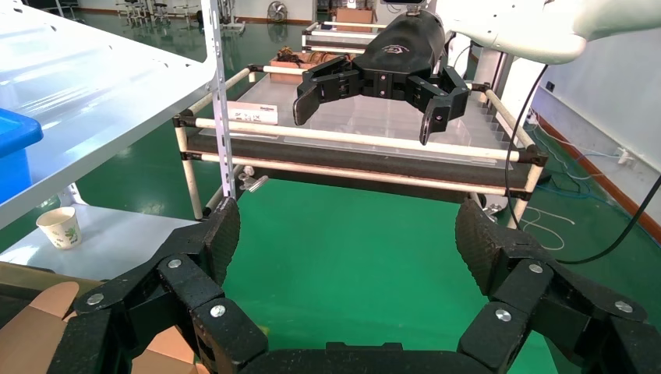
Of the spot at pixel (152,72) and the spot at pixel (641,155), the lower depth value goes to the spot at pixel (152,72).
As far as I can tell, the spot at pixel (599,84) is 2.45m from the camera.
The depth of the spot at pixel (53,27) is 0.65m.
The distance between the lens and the spot at pixel (610,44) is 2.38m.
In this image, the depth of the spot at pixel (612,269) is roughly 1.73m.
Measured in 3D, the distance from the spot at pixel (152,72) to the spot at pixel (610,44) is 3.02m.
